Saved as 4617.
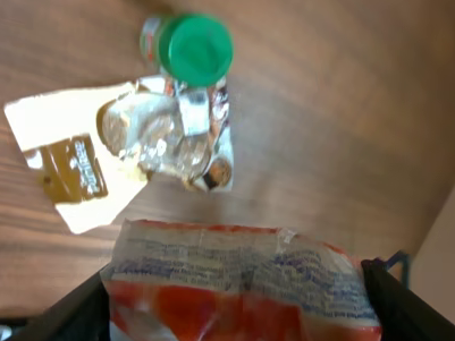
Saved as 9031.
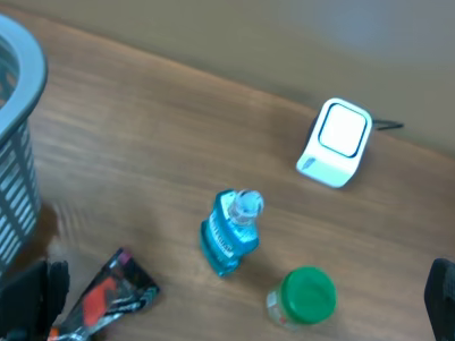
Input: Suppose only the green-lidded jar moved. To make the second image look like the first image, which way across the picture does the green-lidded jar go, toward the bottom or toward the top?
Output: Toward the top
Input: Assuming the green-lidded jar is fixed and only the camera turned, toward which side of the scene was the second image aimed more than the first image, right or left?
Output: Left
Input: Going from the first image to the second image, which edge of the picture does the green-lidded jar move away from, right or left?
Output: Left
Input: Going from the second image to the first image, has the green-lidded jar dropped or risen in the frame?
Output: Risen
